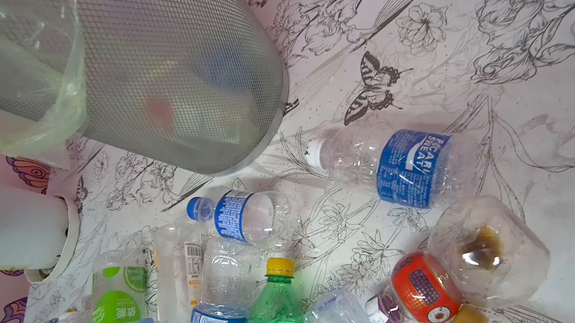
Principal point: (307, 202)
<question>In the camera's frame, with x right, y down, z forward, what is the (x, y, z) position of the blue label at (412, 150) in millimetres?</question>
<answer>(90, -37, 240)</answer>
